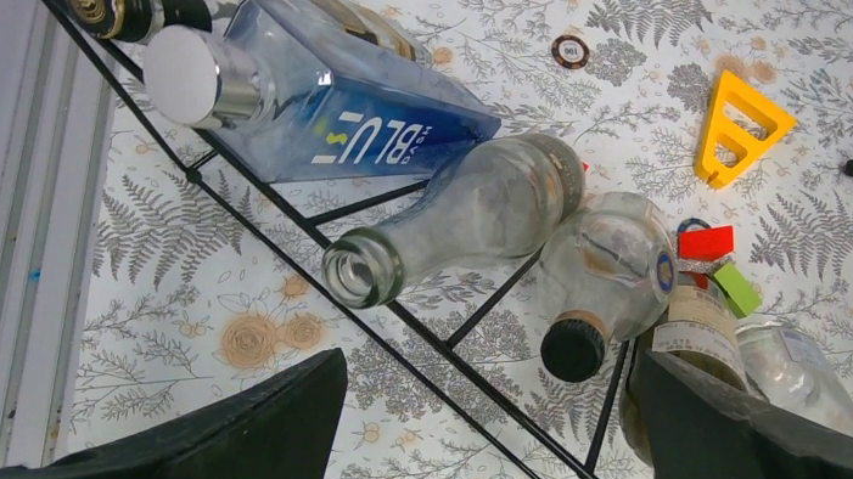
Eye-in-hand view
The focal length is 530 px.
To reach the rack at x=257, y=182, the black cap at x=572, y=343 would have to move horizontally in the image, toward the left.
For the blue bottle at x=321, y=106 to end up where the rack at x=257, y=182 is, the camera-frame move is 3.3cm left, 3.0cm down and 1.2cm forward.
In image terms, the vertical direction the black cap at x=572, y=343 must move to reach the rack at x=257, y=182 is up.
